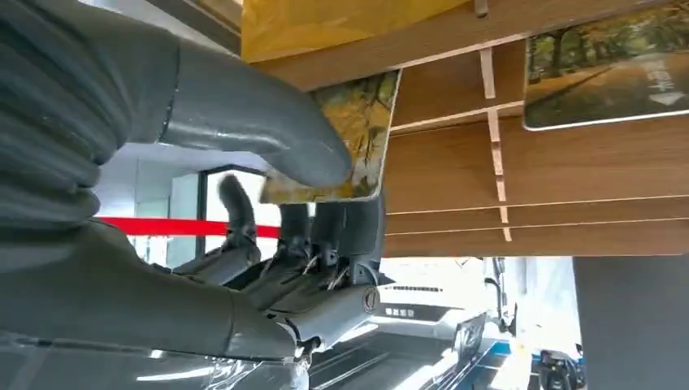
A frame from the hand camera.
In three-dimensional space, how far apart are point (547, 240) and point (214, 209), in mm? About 3611mm.
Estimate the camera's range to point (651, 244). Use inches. Its depth is about 8.0in.
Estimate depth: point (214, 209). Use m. Looks like 3.538m.
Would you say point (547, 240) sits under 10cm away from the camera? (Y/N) N.
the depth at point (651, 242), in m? 0.204m.
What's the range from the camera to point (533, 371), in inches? About 75.5in.
